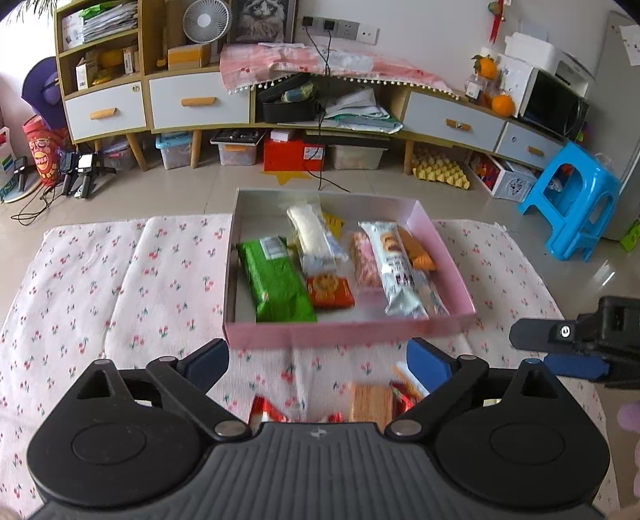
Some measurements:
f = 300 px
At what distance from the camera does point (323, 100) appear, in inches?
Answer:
37.6 in
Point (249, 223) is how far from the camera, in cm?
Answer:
37.3 cm
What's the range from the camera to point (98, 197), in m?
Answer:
0.895 m
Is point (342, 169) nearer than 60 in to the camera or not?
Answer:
Yes
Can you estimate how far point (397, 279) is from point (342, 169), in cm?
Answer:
95.6 cm
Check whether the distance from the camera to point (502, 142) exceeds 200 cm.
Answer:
No
